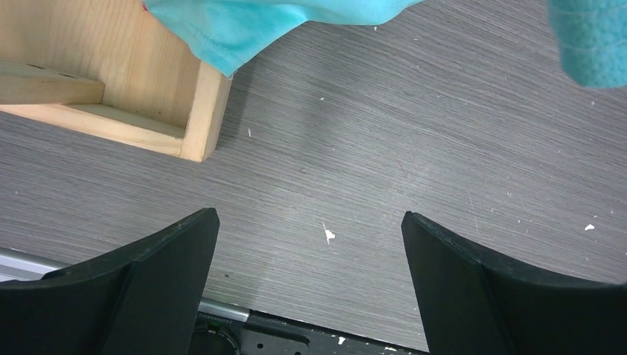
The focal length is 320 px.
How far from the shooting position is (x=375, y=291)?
0.33 m

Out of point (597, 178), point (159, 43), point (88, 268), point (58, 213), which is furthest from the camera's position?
point (597, 178)

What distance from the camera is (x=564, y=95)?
0.30 metres

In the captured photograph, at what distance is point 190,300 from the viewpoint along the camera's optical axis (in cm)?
11.8

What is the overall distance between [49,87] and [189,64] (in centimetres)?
9.5

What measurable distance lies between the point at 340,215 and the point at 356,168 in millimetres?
48

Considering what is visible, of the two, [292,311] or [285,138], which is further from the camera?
[292,311]

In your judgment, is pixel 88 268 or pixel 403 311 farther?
pixel 403 311

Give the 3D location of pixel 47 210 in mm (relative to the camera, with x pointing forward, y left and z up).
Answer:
(275, 232, -27)

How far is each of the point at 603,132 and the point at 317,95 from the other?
28.4 cm

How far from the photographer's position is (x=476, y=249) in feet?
0.31

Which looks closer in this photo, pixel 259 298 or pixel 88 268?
pixel 88 268

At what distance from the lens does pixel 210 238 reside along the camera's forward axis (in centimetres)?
14.1

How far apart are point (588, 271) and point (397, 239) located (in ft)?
0.74

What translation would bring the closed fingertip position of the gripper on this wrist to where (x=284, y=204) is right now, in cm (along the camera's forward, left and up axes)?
(14.7, 2.4, -0.5)

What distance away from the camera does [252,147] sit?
28.0 centimetres

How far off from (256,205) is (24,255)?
0.695 ft

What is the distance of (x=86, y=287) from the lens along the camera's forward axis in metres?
0.07

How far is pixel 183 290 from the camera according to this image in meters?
0.11

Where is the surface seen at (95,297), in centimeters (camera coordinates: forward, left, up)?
(6.8, 4.7, -2.5)

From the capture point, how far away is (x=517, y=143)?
0.30 m

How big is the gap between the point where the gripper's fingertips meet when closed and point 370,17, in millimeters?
126

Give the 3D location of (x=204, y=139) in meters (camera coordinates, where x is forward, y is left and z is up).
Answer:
(0.223, 0.076, 0.028)

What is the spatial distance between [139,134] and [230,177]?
8.6 centimetres

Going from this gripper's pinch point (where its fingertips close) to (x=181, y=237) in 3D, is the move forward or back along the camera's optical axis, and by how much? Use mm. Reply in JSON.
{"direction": "back", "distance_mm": 38}

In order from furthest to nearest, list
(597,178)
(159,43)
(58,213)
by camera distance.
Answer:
(597,178) → (58,213) → (159,43)

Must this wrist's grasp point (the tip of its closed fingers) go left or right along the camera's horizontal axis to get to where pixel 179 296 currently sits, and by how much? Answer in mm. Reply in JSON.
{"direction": "left", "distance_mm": 44}
